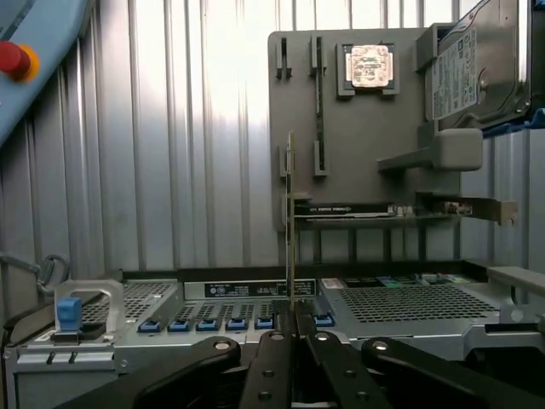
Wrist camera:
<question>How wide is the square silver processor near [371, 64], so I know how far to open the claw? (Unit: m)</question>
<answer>0.043 meters</answer>
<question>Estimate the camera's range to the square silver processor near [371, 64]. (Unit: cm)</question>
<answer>34.8 centimeters</answer>
